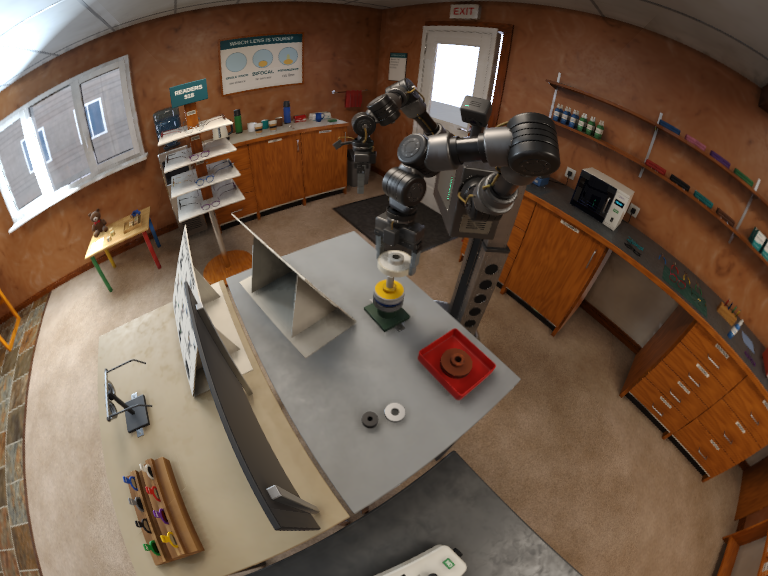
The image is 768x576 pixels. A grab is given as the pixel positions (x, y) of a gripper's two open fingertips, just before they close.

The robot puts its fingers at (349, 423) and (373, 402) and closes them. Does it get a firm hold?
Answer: No

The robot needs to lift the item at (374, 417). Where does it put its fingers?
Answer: [[356, 420], [383, 421]]

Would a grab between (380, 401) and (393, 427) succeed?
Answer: No

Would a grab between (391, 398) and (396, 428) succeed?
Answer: Yes

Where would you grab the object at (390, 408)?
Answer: [[379, 409], [409, 416]]

